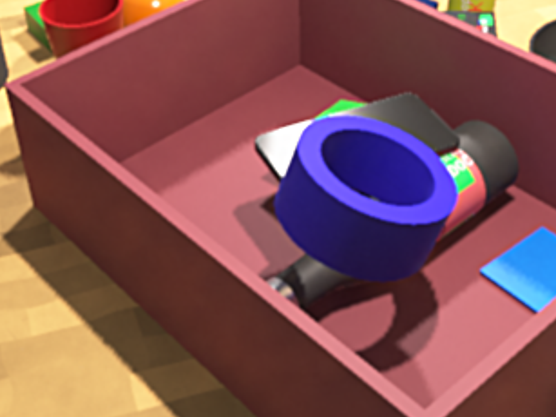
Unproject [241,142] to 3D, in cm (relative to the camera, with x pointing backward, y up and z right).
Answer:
(-80.9, 5.7, -3.1)

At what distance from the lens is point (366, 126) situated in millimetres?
624

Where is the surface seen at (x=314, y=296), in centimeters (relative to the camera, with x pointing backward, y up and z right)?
(-63.4, -5.8, 2.4)

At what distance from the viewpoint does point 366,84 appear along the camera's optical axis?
2.737ft

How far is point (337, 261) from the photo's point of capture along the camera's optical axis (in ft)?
1.883

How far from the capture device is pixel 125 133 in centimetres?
77.9

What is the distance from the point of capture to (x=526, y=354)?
502 mm

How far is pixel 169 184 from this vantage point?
77.0 cm

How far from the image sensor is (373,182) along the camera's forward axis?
2.111 ft

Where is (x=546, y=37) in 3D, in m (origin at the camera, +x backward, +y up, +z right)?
(-0.876, 0.158, 0.247)

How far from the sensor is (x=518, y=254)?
69.9 cm

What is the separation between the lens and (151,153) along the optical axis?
2.626 feet
